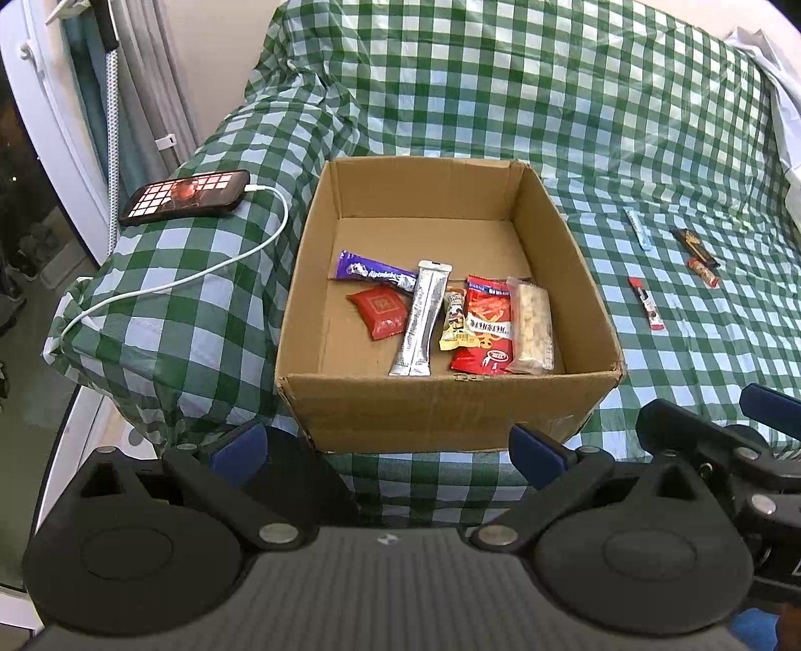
After spinning the image half a turn, is the phone on the left-hand side?
A. yes
B. no
B

Which side edge of the frame is the phone farthest from: right or left?
A. right
B. left
A

After turning the picture upside down, would the phone end up nearer the bottom edge than the red packet located at (382, 310)?
A. yes
B. no
A

